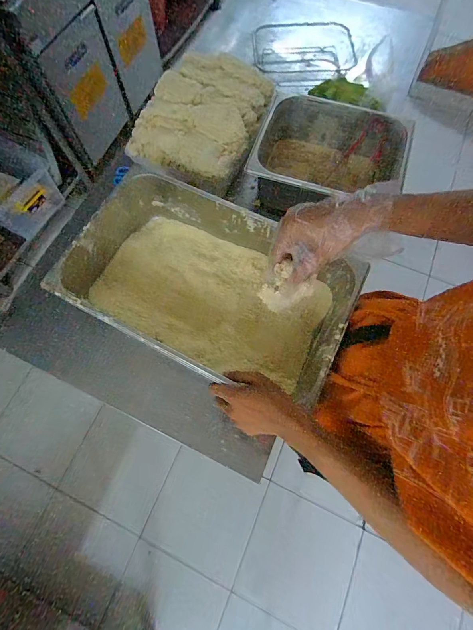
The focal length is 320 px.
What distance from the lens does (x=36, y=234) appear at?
156.7cm

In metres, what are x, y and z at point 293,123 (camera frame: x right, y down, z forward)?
(0.143, -0.490, 0.779)

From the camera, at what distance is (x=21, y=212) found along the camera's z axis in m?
1.473

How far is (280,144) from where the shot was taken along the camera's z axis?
816 millimetres

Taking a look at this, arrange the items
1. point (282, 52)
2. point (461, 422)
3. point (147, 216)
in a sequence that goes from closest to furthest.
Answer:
point (461, 422)
point (147, 216)
point (282, 52)

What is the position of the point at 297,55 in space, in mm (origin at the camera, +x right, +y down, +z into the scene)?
(194, -845, 975)

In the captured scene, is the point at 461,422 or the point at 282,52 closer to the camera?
the point at 461,422

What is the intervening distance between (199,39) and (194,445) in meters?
2.673

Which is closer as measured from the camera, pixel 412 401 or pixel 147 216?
pixel 412 401

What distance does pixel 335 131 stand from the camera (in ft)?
2.568

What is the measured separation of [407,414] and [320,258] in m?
0.199

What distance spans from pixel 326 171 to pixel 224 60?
395 millimetres

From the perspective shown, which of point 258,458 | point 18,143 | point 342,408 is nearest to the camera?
point 342,408

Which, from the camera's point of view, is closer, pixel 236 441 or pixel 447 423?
pixel 447 423

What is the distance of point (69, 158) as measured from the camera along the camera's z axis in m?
1.604

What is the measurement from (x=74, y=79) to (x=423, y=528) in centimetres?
201.9

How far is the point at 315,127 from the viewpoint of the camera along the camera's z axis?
78.1 cm

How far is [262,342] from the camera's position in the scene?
671 millimetres

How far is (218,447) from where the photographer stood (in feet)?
2.136

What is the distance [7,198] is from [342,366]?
1.714m

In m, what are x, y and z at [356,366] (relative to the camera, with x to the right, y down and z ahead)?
(0.183, 0.075, 0.509)

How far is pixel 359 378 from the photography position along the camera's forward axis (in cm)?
50.1

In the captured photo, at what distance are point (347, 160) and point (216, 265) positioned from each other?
457mm
